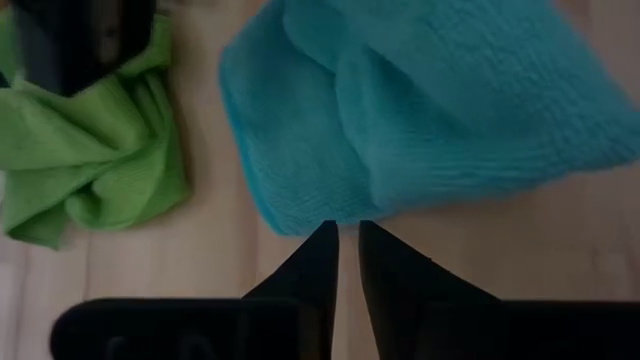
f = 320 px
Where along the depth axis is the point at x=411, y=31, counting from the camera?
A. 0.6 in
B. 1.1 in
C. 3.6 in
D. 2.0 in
C.
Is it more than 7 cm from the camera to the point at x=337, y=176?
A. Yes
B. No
A.
